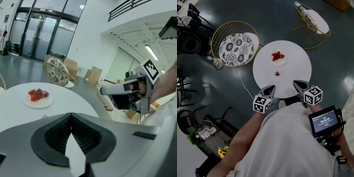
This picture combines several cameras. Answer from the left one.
<question>Now find how far the plate seen at (38, 102) is from the point at (38, 22). Measure in m. Round it. Digits only.</question>
<answer>4.2</answer>
<question>the depth at the point at (38, 22), in m? Round it. Digits only.</question>
<answer>1.9</answer>
<question>Which is nearer to the camera, would you say: the point at (131, 85) or the plate seen at (38, 102)?</question>
<answer>point at (131, 85)</answer>
<question>Distance of the point at (92, 28) from the lens, in m? Round it. Digits only.</question>
<answer>2.7</answer>
